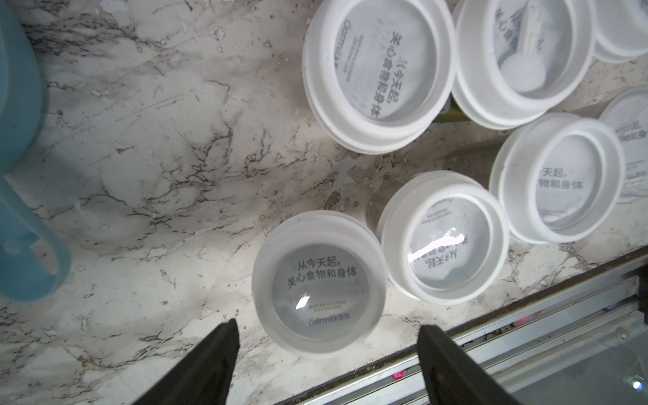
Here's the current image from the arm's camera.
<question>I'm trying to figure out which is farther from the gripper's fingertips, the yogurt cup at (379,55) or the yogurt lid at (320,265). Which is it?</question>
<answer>The yogurt cup</answer>
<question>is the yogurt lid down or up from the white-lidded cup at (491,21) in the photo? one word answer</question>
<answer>Down</answer>
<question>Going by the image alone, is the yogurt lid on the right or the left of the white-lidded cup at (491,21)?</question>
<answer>Left</answer>
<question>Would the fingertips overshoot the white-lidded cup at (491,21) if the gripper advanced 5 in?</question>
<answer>Yes</answer>
